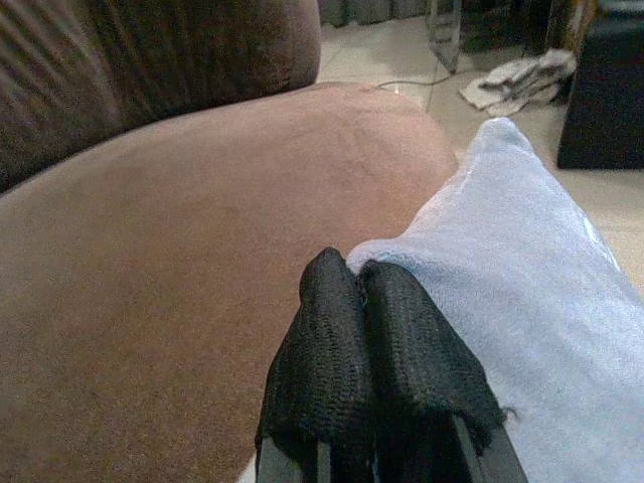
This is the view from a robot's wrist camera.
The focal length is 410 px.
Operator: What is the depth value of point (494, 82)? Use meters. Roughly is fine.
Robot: 1.36
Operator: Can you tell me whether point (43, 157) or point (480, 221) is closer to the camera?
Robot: point (480, 221)
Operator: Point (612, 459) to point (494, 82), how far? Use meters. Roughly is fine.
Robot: 1.48
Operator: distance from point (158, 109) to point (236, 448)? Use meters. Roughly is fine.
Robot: 0.55
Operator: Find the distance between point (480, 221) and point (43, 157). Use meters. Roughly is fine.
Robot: 0.57
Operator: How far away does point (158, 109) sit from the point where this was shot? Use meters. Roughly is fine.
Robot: 0.62
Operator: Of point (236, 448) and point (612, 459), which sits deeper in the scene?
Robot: point (236, 448)
